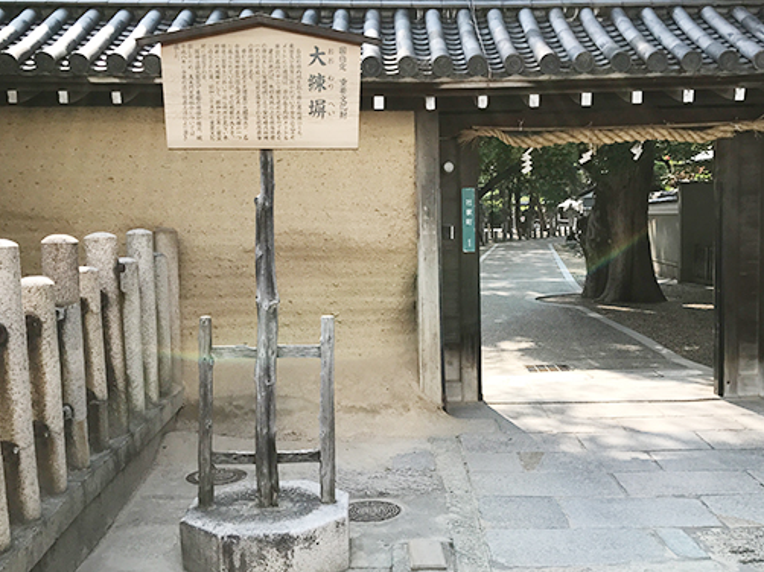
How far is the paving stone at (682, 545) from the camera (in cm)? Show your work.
Endpoints: (656, 530), (707, 558)
True size ≈ 38.8 cm
Size in the image = √((707 - 656)² + (558 - 530)²) = 58 px
Focal length ≈ 810 px
Depth = focal length · true size / size in the image = 810 · 38.8 / 58 = 541.9 cm
